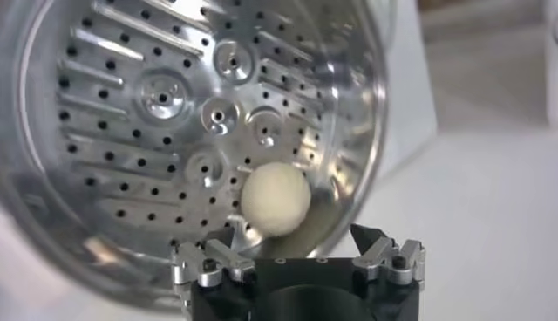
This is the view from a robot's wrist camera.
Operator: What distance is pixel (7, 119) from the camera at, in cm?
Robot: 17.6 cm
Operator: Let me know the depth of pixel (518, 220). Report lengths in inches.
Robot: 17.5 in
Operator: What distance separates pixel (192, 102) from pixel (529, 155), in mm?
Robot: 636 mm
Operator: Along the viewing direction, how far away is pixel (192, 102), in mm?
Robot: 253 mm
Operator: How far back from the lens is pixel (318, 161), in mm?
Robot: 328 mm
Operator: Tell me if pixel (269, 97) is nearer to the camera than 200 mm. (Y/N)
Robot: N
